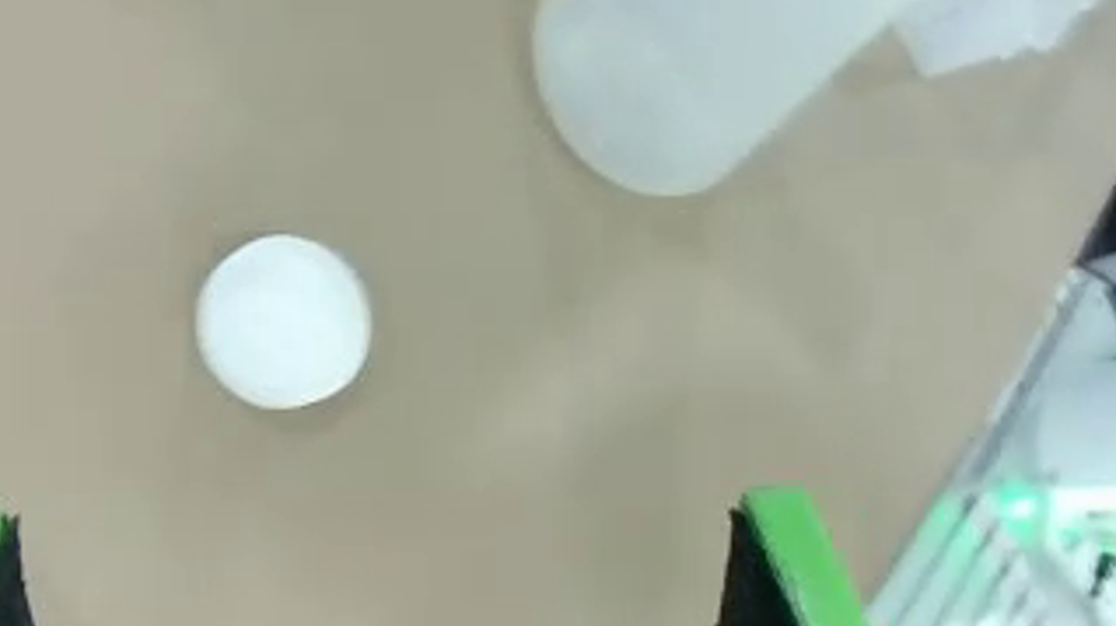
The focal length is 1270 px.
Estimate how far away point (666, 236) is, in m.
0.48
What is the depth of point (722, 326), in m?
0.48
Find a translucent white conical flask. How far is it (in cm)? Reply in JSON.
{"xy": [753, 19], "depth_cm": 41.7}
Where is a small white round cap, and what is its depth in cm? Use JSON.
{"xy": [281, 316], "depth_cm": 38.4}
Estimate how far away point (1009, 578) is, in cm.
73.9
